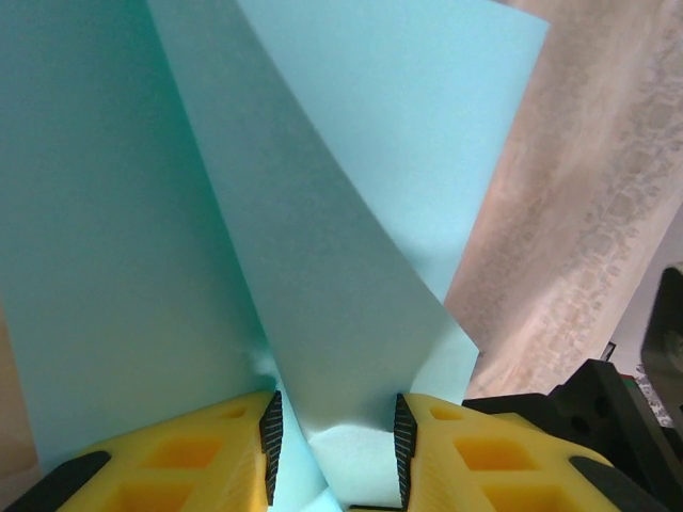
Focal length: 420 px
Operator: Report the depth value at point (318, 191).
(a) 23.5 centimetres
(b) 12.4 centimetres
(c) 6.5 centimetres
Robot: c
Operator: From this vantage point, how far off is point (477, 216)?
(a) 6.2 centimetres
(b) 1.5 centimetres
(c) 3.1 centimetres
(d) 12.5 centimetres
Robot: d
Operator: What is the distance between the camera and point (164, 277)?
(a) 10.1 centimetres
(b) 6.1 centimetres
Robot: b
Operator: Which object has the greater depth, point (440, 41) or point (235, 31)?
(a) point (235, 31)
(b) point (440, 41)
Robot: b
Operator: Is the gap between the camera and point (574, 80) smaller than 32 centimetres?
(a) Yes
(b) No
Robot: a
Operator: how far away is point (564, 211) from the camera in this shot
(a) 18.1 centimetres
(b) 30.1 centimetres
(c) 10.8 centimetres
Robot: a
